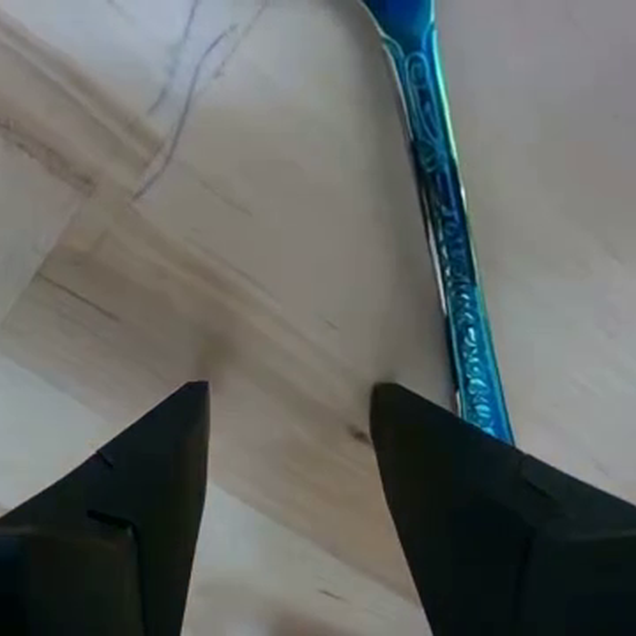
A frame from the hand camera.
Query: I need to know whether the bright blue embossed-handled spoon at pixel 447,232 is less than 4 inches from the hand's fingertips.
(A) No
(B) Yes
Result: B
